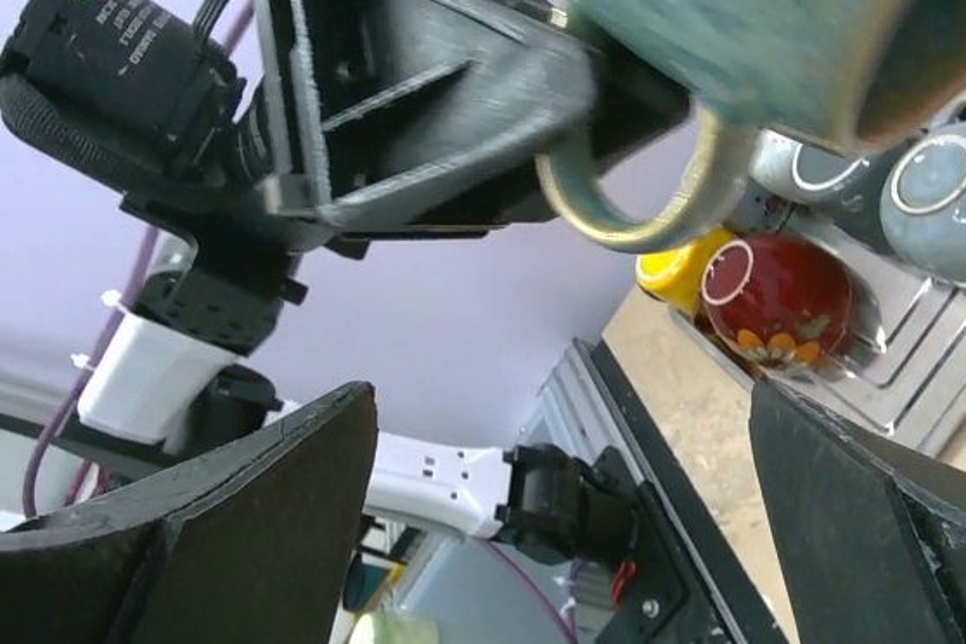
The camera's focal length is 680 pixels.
Which side of centre, left or right, is the only one the teal mug near [821, 14] is present in?
right
If the camera rolled a full turn around its lens axis, which side of the image would the metal tray near [932, 343] be on, left or right?
right
